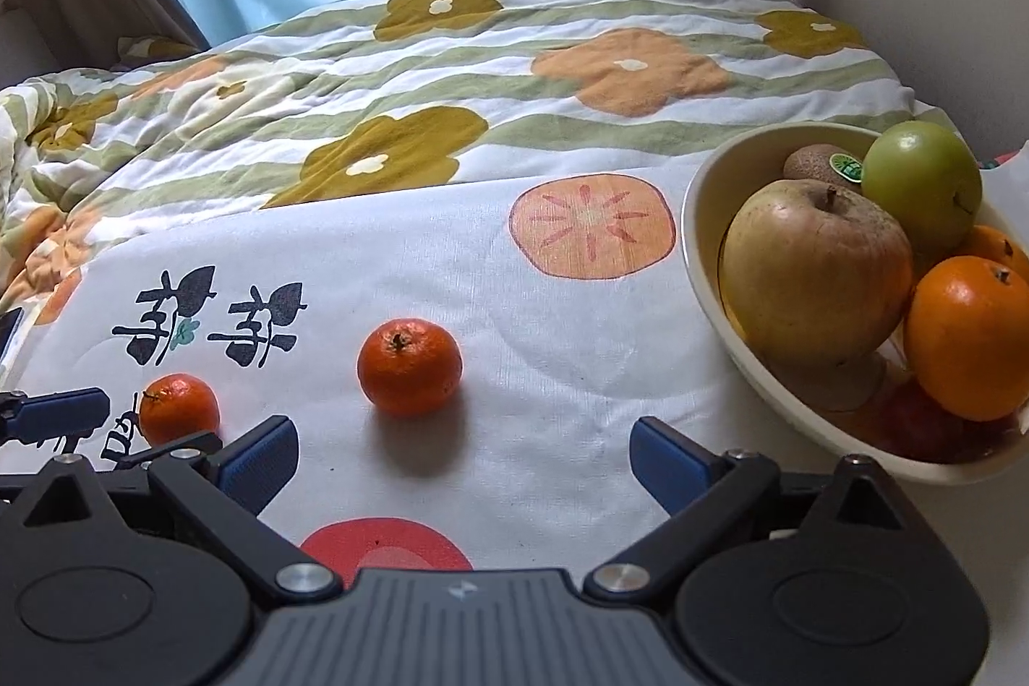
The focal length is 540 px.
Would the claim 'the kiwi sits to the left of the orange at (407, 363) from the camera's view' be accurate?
no
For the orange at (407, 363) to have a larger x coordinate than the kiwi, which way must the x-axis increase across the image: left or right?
left
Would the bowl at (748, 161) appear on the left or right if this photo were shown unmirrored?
right
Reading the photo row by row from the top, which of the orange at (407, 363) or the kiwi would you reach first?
the kiwi
